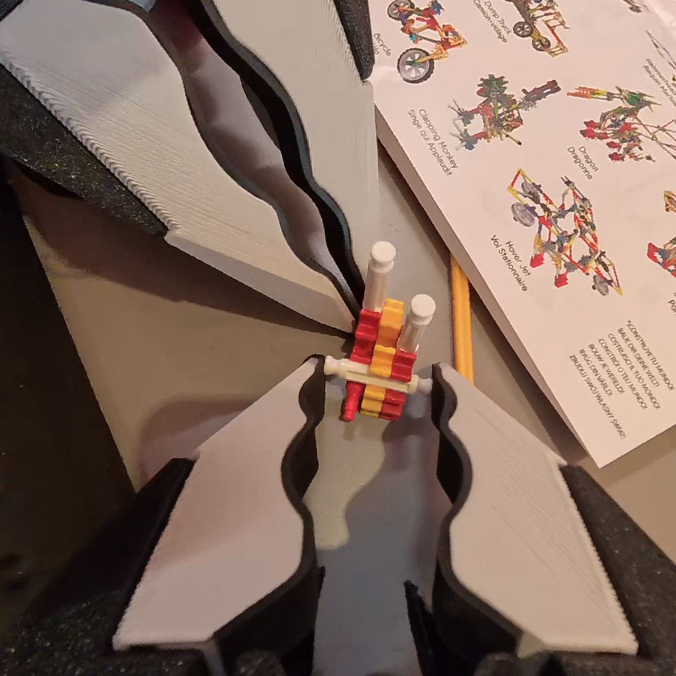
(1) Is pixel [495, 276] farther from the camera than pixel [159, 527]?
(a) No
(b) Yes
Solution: (b)
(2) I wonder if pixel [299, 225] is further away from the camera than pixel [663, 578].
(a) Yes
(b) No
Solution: (a)
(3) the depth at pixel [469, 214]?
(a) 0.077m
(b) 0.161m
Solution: (b)
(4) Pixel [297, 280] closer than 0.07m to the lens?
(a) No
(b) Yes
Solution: (a)
